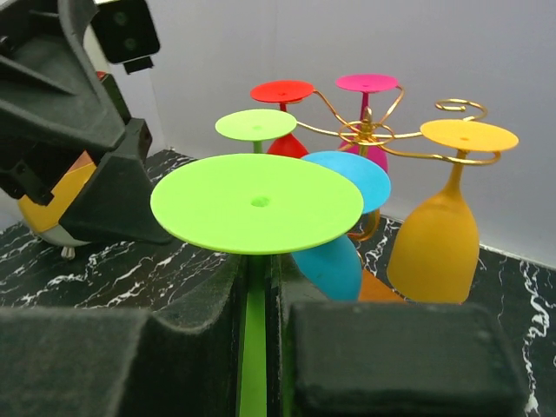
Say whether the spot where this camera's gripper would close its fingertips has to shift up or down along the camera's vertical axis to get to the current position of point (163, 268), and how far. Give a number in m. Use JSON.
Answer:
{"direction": "down", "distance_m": 0.091}

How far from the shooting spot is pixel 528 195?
24.67 inches

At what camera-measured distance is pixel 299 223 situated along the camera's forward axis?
0.350 ft

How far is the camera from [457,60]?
23.07 inches

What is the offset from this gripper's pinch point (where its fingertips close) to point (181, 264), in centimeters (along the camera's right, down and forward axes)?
(-17.8, 8.4, 50.1)

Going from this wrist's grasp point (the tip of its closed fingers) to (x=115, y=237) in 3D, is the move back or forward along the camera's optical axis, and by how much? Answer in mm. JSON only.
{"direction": "forward", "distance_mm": 49}

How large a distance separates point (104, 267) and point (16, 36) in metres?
0.562

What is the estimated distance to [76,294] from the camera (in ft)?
1.939

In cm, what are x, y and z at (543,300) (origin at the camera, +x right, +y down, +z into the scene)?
(44.7, 14.9, 57.0)

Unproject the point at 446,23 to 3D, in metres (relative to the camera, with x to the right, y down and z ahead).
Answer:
(0.283, -0.318, 0.569)

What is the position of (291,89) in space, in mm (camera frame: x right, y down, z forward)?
(15, -145, 404)

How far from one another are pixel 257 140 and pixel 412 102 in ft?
1.598

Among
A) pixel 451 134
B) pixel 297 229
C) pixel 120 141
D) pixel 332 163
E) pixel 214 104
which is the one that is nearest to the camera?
pixel 297 229

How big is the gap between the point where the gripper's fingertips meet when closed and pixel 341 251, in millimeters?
159

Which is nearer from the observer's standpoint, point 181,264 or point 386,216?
point 181,264

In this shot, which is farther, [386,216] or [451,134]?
[386,216]

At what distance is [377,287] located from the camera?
570 mm

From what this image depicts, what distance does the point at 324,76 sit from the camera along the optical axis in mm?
725

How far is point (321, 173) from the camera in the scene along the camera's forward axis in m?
0.140

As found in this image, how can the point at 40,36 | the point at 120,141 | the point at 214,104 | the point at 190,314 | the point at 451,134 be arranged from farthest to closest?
the point at 214,104 > the point at 451,134 > the point at 40,36 > the point at 120,141 > the point at 190,314

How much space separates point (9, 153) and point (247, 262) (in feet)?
0.474

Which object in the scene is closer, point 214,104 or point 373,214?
point 373,214

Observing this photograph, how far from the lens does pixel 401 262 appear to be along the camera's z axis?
1.127 feet

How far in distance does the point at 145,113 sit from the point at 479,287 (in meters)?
0.952

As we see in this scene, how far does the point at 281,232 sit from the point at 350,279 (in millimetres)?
215

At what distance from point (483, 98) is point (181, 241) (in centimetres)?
62.7

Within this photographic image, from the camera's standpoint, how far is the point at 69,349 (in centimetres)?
3.1
